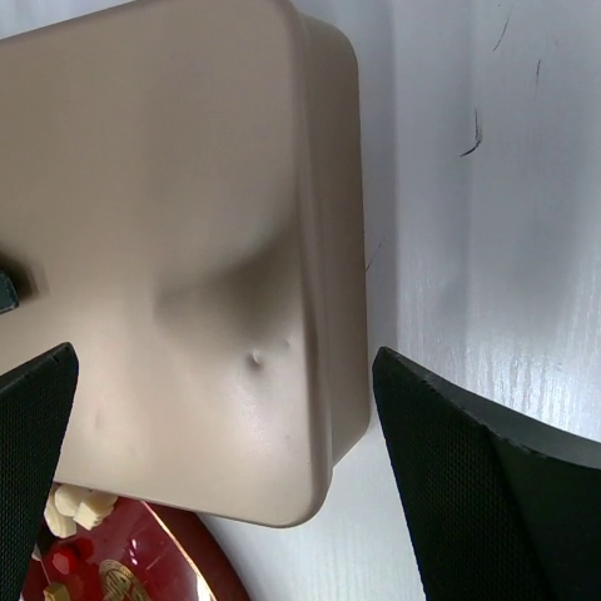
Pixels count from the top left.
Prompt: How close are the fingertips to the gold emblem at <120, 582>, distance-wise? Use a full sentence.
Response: The Euclidean distance from the gripper fingertips to the gold emblem at <120, 582> is 324 mm.

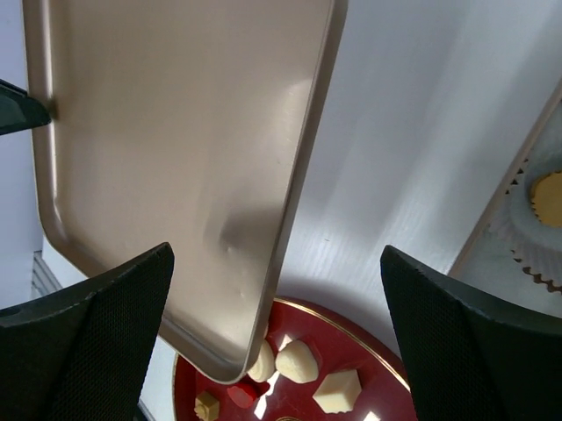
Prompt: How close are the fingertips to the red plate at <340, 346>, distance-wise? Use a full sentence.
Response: The Euclidean distance from the gripper fingertips to the red plate at <340, 346> is 142 mm.

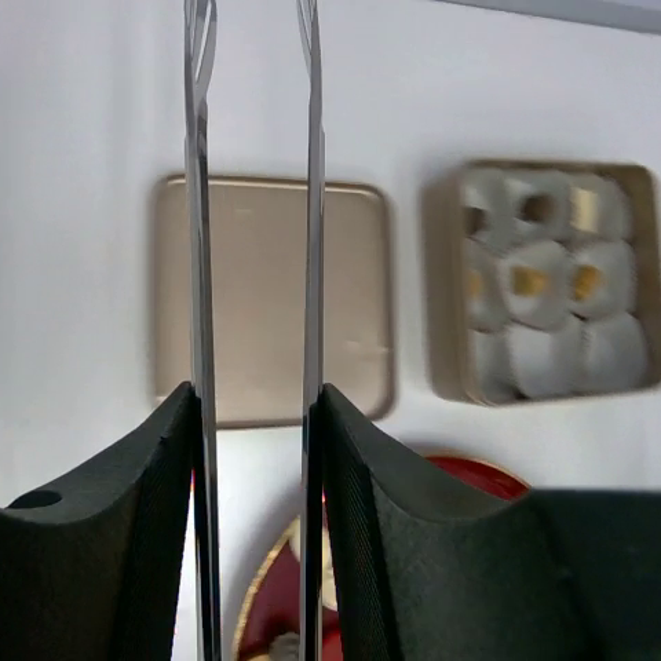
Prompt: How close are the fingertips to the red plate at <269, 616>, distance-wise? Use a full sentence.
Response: The Euclidean distance from the gripper fingertips to the red plate at <269, 616> is 312 mm.

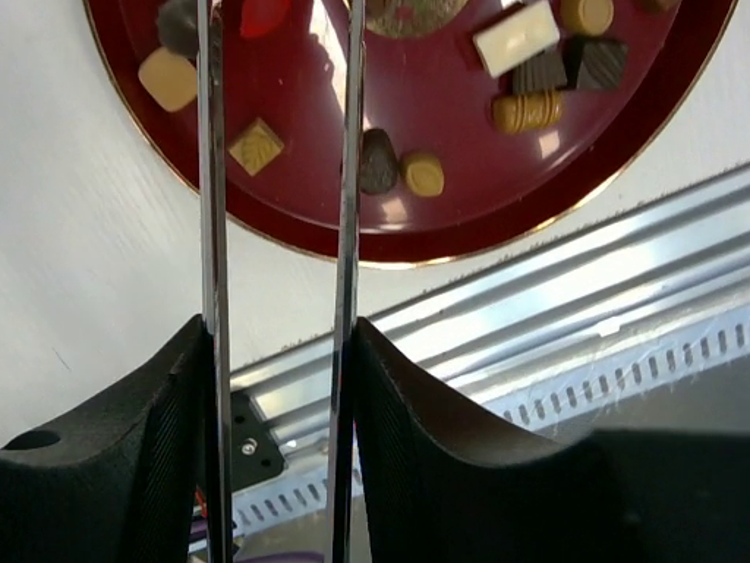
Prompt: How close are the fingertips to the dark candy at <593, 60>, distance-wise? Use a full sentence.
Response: The Euclidean distance from the gripper fingertips to the dark candy at <593, 60> is 230 mm.

